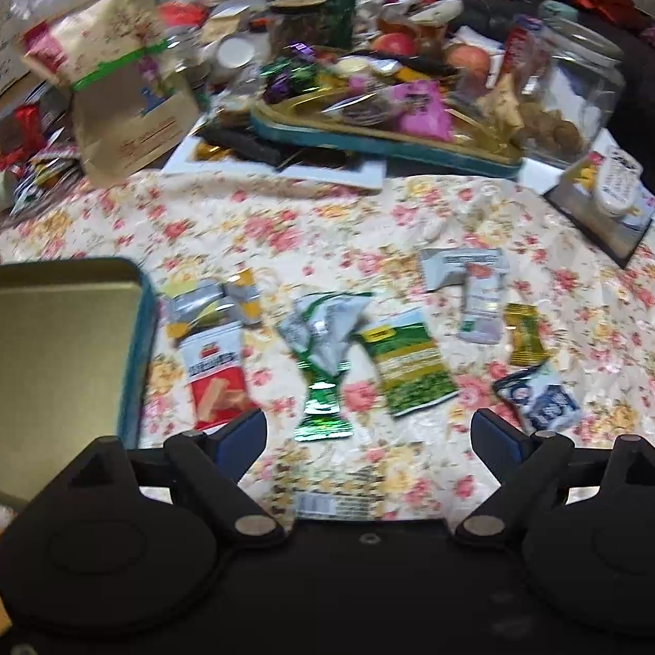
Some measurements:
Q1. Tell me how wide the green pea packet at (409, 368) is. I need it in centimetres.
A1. About 4.8 centimetres

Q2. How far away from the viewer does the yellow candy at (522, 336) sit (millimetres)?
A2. About 285 millimetres

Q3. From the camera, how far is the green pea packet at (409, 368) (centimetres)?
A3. About 26.2 centimetres

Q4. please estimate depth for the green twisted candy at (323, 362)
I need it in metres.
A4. About 0.249 metres

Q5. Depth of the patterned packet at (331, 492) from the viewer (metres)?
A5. About 0.209 metres

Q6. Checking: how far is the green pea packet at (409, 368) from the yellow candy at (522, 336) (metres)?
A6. About 0.095 metres

